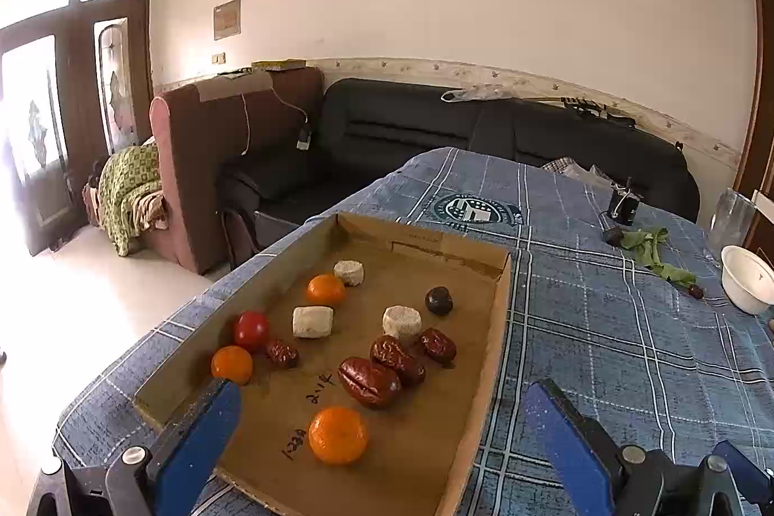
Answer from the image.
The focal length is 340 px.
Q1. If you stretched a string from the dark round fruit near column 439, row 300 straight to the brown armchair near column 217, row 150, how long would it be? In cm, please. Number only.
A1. 141.3

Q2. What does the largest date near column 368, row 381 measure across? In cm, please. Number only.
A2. 2.8

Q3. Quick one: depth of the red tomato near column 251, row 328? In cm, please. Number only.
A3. 25.3

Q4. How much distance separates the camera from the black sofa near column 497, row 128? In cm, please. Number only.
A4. 127.7

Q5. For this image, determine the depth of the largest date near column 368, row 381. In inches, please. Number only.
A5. 8.5

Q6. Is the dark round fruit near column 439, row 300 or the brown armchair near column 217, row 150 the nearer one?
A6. dark round fruit

